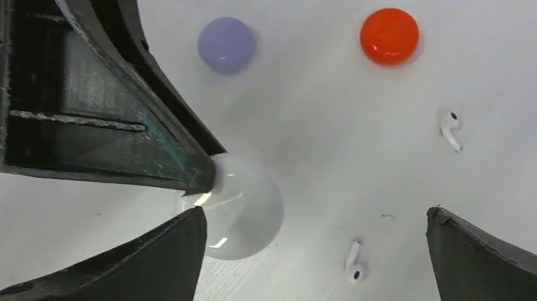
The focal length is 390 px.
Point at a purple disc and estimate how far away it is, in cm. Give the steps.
Position in the image: (227, 42)
Opposite edges: (204, 27), (249, 63)
Apparent size = sqrt((249 - 204)**2 + (63 - 27)**2) = 58 px
Physical size ~ 5.2 cm
Depth = focal length * physical size / apparent size = 390 * 5.2 / 58 = 35.0 cm
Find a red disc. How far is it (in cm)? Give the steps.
Position in the image: (390, 36)
Opposite edges: (360, 37), (418, 37)
Apparent size = 418 - 360 = 58 px
Physical size ~ 4.7 cm
Depth = focal length * physical size / apparent size = 390 * 4.7 / 58 = 31.6 cm
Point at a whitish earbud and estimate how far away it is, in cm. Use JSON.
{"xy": [353, 263], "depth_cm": 30.1}
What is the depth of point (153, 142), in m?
0.162
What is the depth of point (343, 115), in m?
0.329
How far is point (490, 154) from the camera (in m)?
0.309
